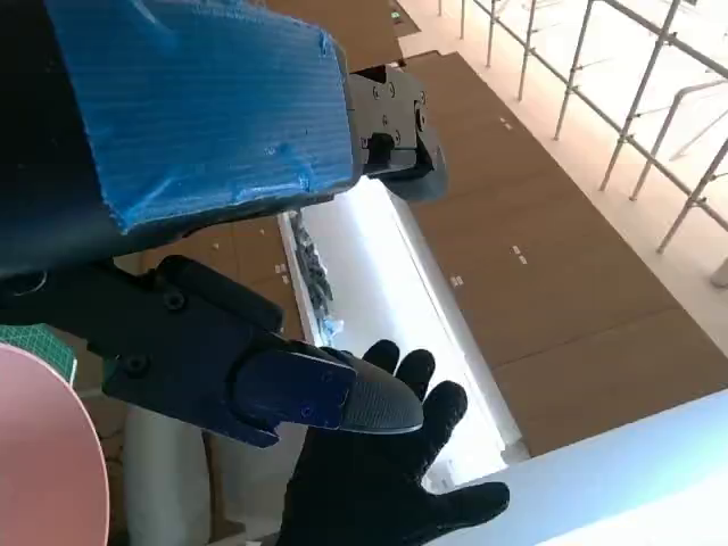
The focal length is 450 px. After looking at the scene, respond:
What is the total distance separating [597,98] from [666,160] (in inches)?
24.85

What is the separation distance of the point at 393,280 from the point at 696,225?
5.646 ft

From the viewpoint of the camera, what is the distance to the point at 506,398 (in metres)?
1.736

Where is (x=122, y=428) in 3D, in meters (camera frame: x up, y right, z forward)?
(-0.580, -0.915, 1.683)

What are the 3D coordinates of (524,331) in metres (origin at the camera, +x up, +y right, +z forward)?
(-0.235, 0.682, 1.873)

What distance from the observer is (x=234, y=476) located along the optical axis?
5.100 feet

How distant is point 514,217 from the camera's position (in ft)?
7.241

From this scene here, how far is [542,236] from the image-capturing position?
2.119 metres

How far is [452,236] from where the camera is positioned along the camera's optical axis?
2.215 metres

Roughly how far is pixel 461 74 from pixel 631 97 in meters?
1.045

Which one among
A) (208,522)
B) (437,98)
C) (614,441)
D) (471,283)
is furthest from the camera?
(437,98)

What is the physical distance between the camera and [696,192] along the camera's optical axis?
2361mm

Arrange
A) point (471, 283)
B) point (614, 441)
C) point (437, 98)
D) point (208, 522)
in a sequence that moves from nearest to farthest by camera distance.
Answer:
point (614, 441) → point (208, 522) → point (471, 283) → point (437, 98)

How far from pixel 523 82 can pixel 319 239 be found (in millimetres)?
1950

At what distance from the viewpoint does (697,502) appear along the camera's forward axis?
88.6cm

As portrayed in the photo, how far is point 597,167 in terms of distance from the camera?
9.233ft

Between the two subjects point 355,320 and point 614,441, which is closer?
point 614,441

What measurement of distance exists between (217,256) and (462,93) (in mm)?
1803

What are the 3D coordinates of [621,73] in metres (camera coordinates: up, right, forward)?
(1.248, 1.596, 2.721)

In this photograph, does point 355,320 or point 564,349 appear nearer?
point 564,349

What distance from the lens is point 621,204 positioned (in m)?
2.634

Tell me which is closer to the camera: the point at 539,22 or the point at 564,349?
the point at 564,349

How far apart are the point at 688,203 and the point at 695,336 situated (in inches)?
41.30
